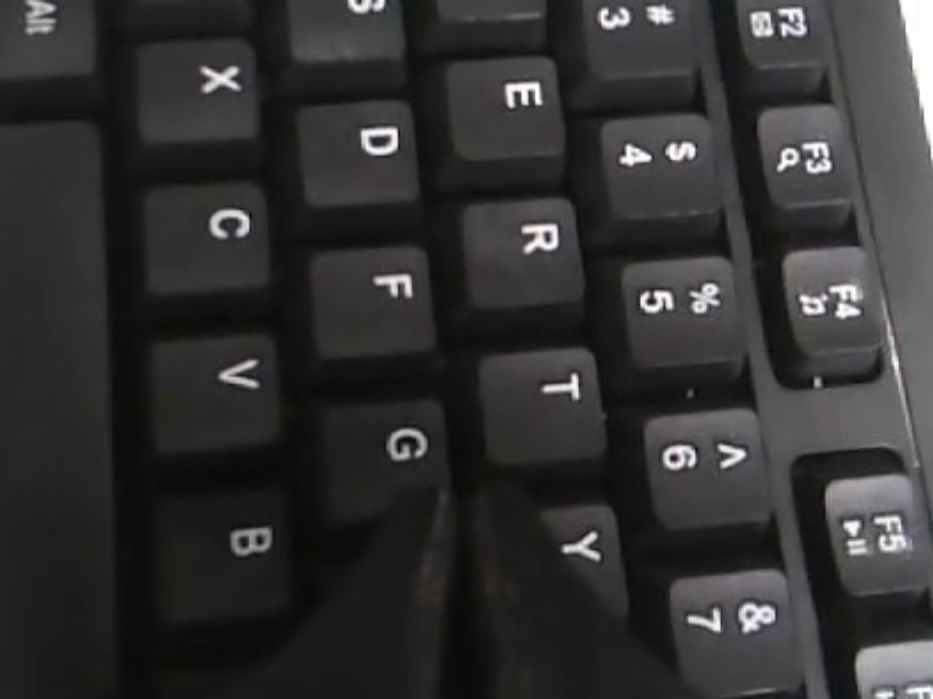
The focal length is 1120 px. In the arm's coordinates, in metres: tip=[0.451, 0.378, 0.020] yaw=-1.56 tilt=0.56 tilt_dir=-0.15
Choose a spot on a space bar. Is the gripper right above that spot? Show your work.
Space bar: at (40, 675)
Going straight down, the gripper lands at: (452, 620)
Error right in the picture ≈ -0.044 m
Error up in the picture ≈ -0.006 m
Picture right, in the arm's axes = (cos(yaw), sin(yaw)) = (cos(-1.56), sin(-1.56)) = (0.011, -1.000)
Picture up, in the arm's axes = (-sin(yaw), cos(yaw)) = (1.000, 0.011)
Move = error right * picture right + error up * picture up = -0.044 * (0.011, -1.000) + (-0.006) * (1.000, 0.011) = (-0.006, 0.044) m
New position = tip + move = (0.451, 0.378) + (-0.006, 0.044) = (0.445, 0.422) m
Distance to move = sqrt((-0.006)^2 + 0.044^2) = 0.044 m
Lined up (within 0.02 m)? 0.044 >= 0.02, so no
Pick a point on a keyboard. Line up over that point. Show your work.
Keyboard: at (289, 167)
Going straight down, the gripper lands at: (452, 620)
Error right in the picture ≈ -0.020 m
Error up in the picture ≈ 0.053 m
Picture right, in the arm's axes = (cos(yaw), sin(yaw)) = (cos(-1.56), sin(-1.56)) = (0.011, -1.000)
Picture up, in the arm's axes = (-sin(yaw), cos(yaw)) = (1.000, 0.011)
Move = error right * picture right + error up * picture up = -0.020 * (0.011, -1.000) + 0.053 * (1.000, 0.011) = (0.053, 0.021) m
New position = tip + move = (0.451, 0.378) + (0.053, 0.021) = (0.504, 0.399) m
Distance to move = sqrt(0.053^2 + 0.021^2) = 0.057 m
Lined up to begin with (within 0.02 m)? 0.057 >= 0.02, so no
